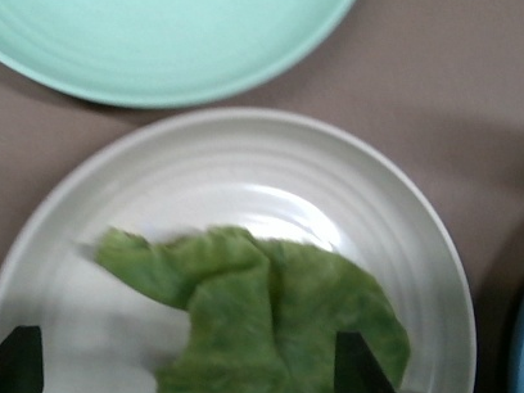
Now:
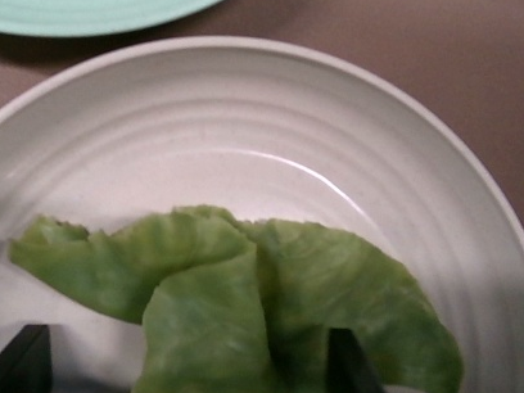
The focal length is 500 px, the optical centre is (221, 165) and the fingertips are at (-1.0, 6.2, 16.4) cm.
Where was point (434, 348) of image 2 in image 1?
[390, 338]
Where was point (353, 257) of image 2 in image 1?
[337, 270]
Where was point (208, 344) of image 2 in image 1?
[232, 328]
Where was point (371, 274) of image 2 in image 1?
[349, 282]
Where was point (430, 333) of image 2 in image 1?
[389, 326]
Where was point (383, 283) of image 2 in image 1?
[357, 289]
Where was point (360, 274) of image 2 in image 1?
[341, 282]
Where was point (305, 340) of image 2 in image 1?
[297, 326]
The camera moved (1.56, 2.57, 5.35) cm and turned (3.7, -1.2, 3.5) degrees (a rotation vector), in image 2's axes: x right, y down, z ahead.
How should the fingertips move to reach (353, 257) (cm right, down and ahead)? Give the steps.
Match in image 1: (337, 270)
Lens distortion: small
Corrected for the turn = (337, 270) rotated by (-3.7, 1.2, -3.5) degrees = (357, 297)
Parallax in y = 297 - 257 = 40 px
Pixels from centre = 297 - 165 = 132 px
Depth = (focal length × move down - pixels from centre × move ahead) / parallax = (500 × 2.57 - 132 × 5.35) / 40 = (1285 - 706.2) / 40 = 578.8 / 40 = 14.5 cm
Right of the camera = (x - centre x) × depth / focal length = (353 - 221) × 14.5 / 500 = 3.8 cm
Down from the camera = (y - centre y) × depth / focal length = (257 - 165) × 14.5 / 500 = 2.7 cm
Offset = (right, down, depth) - fingertips = (3.8, 2.7, 14.5) - (-1.0, 6.2, 16.4) = (4.8, -3.5, -1.9) cm
Is that point where the fingertips would close? no
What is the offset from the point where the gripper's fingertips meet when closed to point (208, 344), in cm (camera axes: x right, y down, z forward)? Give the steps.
Match in image 1: (232, 328)
Lens distortion: small
Corrected for the turn = (232, 328) rotated by (-3.7, 1.2, -3.5) degrees = (254, 363)
Parallax in x = 254 - 208 = 46 px
Pixels from centre = 254 - 221 = 33 px
Depth = (focal length × move right - pixels from centre × move ahead) / parallax = (500 × 1.56 - 33 × 5.35) / 46 = (780 - 176.55) / 46 = 603.45 / 46 = 13.1 cm
Right of the camera = (x - centre x) × depth / focal length = (208 - 221) × 13.1 / 500 = -0.3 cm
Down from the camera = (y - centre y) × depth / focal length = (344 - 165) × 13.1 / 500 = 4.7 cm
Offset = (right, down, depth) - fingertips = (-0.3, 4.7, 13.1) - (-1.0, 6.2, 16.4) = (0.7, -1.5, -3.3) cm
Is that point where the fingertips would close? maybe
